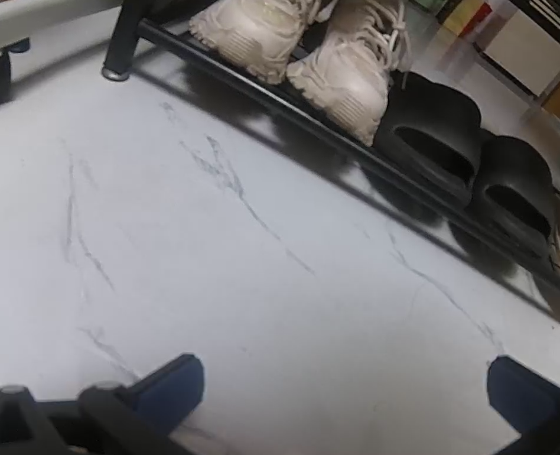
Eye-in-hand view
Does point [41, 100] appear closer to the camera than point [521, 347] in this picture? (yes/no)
yes
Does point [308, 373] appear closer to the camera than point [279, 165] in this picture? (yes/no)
yes
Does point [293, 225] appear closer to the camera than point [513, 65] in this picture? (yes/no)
yes
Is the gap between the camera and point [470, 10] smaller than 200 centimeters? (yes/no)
no
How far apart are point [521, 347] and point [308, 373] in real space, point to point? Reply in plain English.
The distance of point [521, 347] from point [308, 373] is about 25.8 centimeters.
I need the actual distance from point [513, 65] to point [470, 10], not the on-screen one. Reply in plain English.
The straight-line distance between point [513, 65] and point [470, 10] is 51.7 centimeters.
